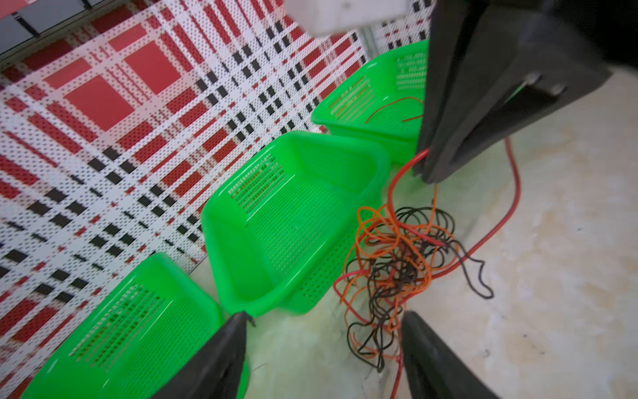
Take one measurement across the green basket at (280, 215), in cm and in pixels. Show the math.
Actual size ≈ 28.8 cm
Opposite edges: (230, 313), (332, 136)
Size in the image = √((332 − 230)² + (313 − 136)²) = 204 px
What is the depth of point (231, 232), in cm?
45.5
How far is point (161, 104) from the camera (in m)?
0.482
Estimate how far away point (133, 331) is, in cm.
43.8
